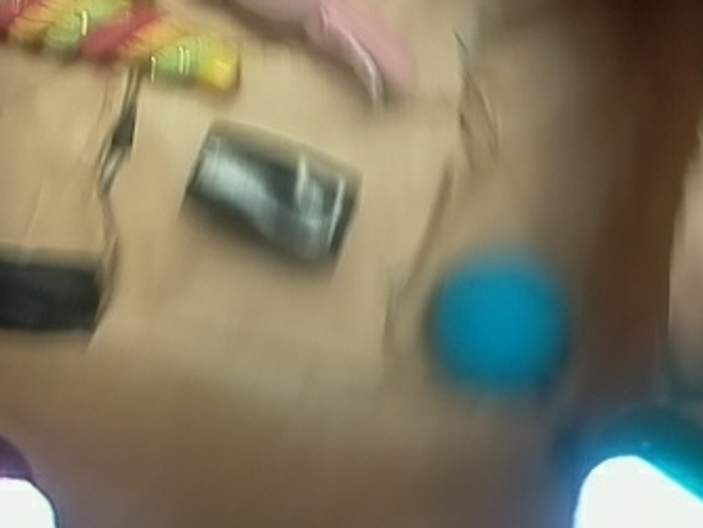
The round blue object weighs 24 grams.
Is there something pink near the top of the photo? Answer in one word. Yes
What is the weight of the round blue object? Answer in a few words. 24 grams
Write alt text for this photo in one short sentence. A blurry view of a round blue object, a dark shiny object and a colourful twisted item on a tan surface.
What's the camera's distance to the blue ball at 504,318? I need it in cm. A rough figure will do. Number only. 19
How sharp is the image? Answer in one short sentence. The image is quite blurry, as if the camera was moving.
distance from the point at 695,207 to the point at 108,274? I need it in cm. A rough figure will do. Number only. 16
distance from the blue ball at 504,318 to the black box at 19,291? I need it in cm. A rough figure will do. Number only. 15
Is the point at 695,207 farther from the camera than the black box at 19,291, or is it the other way around? black box at 19,291
